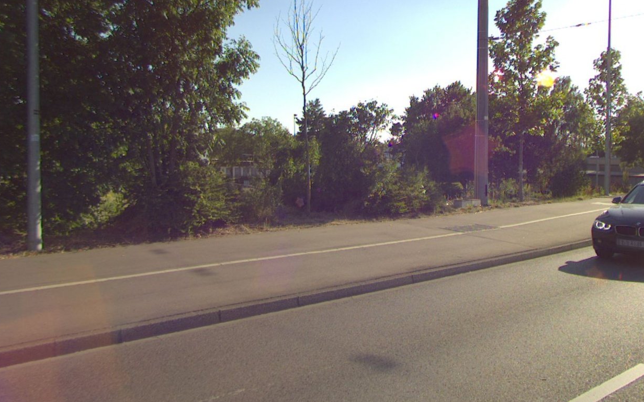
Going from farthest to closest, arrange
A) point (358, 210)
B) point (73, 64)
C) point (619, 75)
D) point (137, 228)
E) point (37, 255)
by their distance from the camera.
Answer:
point (619, 75), point (358, 210), point (137, 228), point (73, 64), point (37, 255)

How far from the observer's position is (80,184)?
963 cm

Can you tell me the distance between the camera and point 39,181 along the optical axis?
28.0 ft

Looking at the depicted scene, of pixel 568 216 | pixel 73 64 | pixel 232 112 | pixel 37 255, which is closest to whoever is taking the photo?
pixel 37 255

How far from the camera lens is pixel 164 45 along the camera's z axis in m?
9.19

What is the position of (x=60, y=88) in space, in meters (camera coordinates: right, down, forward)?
(-4.53, -1.88, 9.06)

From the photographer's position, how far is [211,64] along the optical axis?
35.6 feet

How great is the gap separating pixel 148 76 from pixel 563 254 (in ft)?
26.9

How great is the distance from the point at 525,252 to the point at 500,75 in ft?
43.6

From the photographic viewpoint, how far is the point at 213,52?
10.5 metres

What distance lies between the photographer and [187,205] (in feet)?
33.6

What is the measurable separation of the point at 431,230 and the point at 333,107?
466 cm

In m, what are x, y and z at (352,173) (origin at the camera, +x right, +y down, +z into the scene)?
(0.81, -0.69, 13.61)

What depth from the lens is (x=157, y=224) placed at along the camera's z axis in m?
10.0

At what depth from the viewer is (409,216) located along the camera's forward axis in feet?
45.2

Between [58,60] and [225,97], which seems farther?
[58,60]

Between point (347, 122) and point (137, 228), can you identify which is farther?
point (347, 122)

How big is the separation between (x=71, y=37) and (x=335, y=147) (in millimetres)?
7018

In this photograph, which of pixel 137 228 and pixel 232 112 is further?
pixel 232 112

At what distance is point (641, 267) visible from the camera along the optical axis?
318 inches

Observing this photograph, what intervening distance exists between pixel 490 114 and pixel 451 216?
8.67m

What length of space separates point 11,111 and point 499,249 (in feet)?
28.3

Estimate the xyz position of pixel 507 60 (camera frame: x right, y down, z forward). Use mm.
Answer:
(7718, -5603, 21052)
